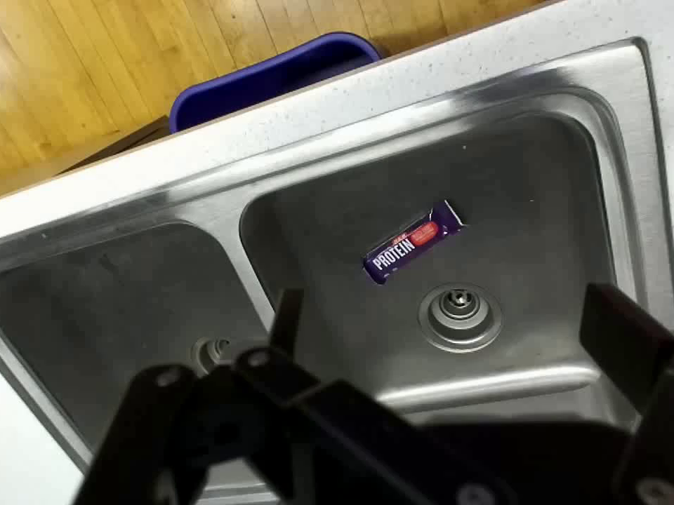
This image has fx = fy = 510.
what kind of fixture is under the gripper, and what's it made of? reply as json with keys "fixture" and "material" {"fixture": "double sink", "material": "stainless steel"}
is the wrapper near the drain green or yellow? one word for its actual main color purple
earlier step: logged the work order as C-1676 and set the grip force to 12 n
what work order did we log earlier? it was C-1676
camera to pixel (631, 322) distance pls Maybe 12.9 cm.
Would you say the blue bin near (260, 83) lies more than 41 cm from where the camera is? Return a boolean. true
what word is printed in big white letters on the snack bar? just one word protein
